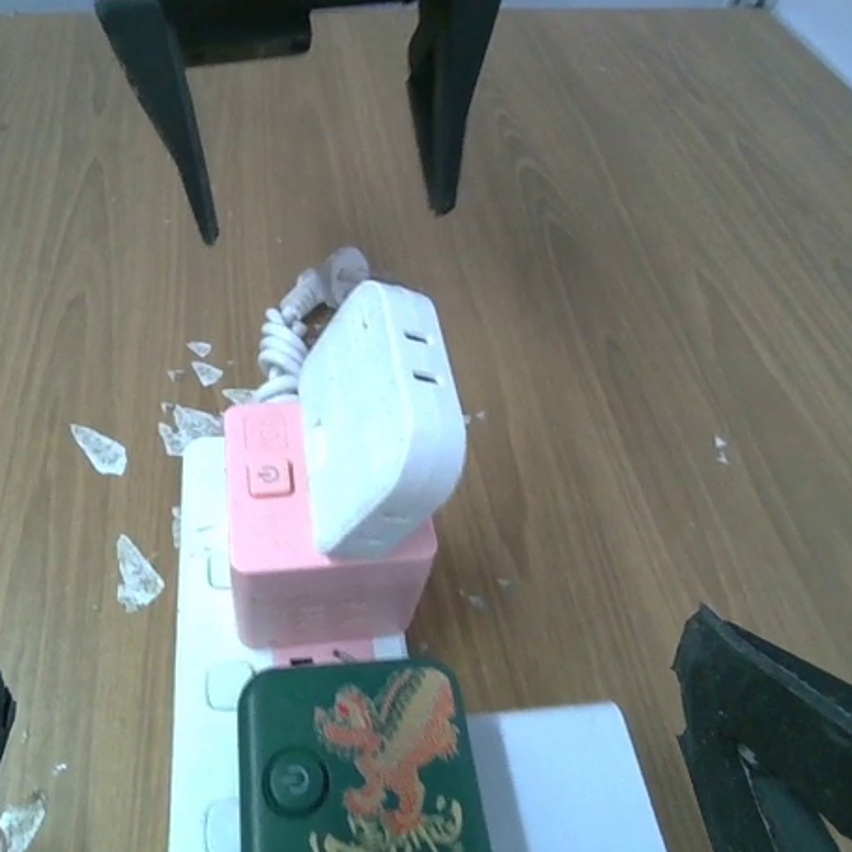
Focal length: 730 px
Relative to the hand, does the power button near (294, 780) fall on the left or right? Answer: left
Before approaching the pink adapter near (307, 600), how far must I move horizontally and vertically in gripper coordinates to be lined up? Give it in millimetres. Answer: 9mm left; 73mm down
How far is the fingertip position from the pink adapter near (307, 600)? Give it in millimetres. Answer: 124mm
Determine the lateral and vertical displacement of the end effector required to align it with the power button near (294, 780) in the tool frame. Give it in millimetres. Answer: 10mm left; 76mm down
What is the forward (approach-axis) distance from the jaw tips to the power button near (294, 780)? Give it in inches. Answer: 1.6in
